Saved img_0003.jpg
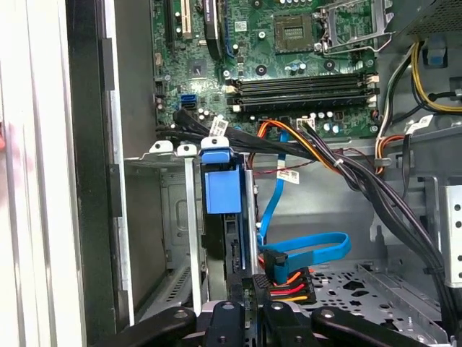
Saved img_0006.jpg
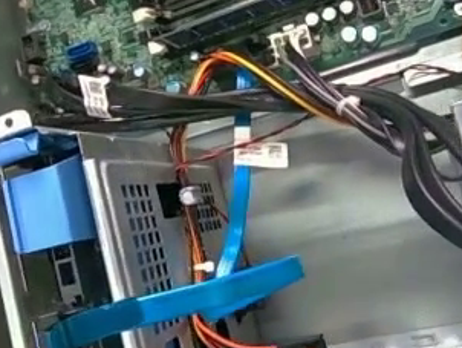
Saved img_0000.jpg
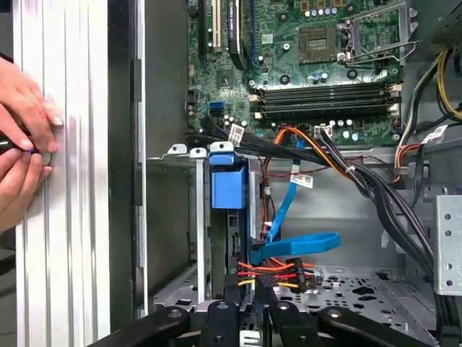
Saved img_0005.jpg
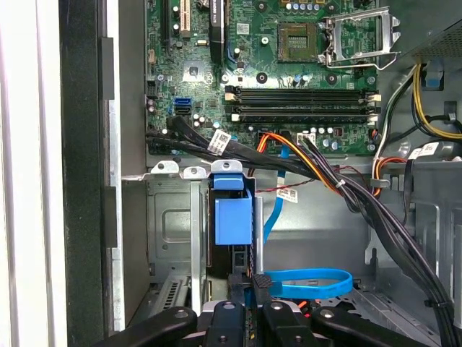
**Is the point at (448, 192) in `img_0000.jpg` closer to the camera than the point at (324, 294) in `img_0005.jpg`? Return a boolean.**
False

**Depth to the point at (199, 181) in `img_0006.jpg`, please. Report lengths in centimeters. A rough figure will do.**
30

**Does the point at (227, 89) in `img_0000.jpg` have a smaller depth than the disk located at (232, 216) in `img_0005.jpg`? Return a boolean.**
False

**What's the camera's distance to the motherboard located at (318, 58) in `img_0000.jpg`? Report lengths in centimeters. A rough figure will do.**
33

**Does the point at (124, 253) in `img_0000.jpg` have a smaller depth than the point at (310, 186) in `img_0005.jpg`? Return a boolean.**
True

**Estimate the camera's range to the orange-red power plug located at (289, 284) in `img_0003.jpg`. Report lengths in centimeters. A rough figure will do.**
18

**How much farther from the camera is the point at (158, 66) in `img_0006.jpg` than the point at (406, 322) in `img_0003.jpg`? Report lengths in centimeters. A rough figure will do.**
13

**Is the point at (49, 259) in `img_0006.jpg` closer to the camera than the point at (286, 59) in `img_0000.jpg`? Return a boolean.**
True

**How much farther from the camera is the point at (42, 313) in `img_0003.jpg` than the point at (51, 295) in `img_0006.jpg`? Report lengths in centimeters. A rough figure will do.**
15

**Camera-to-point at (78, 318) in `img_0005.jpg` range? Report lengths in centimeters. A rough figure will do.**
14

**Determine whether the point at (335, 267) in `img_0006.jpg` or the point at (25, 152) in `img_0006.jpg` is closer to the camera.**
point at (25, 152) in `img_0006.jpg`

